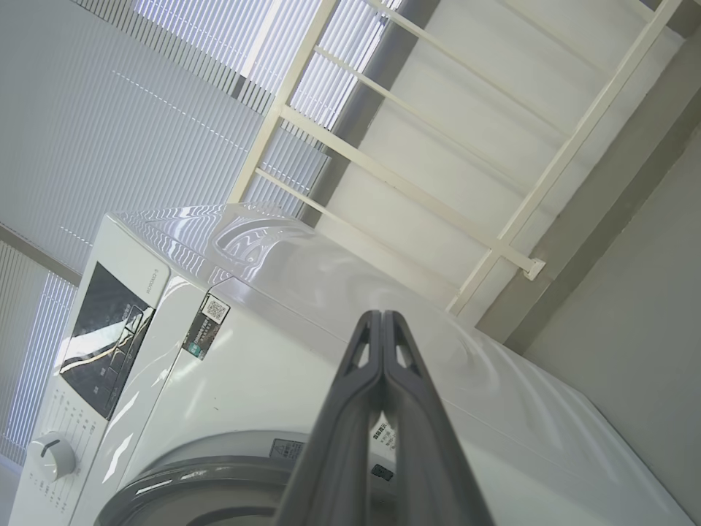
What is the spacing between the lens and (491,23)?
95.4cm

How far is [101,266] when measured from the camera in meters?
0.356

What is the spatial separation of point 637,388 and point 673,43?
100.7 centimetres

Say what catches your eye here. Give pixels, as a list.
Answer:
- dark grey post [373,95]

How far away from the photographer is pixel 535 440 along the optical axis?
382 mm

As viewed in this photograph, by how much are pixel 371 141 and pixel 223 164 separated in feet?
1.546

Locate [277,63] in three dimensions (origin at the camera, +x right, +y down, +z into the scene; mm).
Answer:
(-215, -591, 1067)

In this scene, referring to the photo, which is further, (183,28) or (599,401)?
(183,28)

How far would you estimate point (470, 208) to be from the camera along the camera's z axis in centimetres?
109.5

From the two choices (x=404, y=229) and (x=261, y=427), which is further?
(x=404, y=229)

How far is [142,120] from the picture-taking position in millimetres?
1129

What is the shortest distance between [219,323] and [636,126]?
1262 mm

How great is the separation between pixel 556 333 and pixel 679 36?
942mm

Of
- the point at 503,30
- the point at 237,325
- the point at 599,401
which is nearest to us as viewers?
the point at 237,325

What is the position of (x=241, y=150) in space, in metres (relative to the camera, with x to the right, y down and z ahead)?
(-0.339, -0.349, 1.137)

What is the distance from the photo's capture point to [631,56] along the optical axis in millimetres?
898

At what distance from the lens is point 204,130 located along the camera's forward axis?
1.125 m

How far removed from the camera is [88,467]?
1.270 ft
